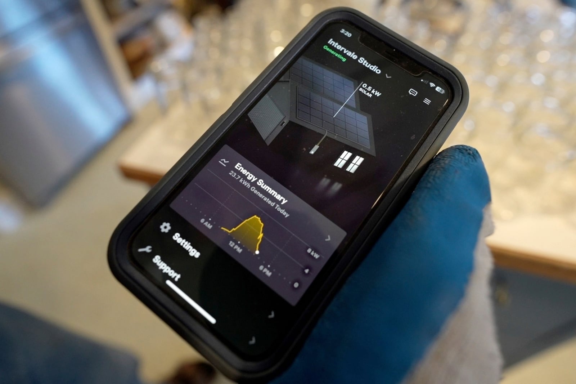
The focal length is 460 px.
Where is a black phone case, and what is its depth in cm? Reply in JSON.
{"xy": [352, 249], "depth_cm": 16.1}
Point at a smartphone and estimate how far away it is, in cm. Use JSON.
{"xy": [287, 192], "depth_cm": 16.7}
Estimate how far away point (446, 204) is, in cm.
15.8
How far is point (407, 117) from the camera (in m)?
0.17
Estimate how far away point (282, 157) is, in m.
0.17
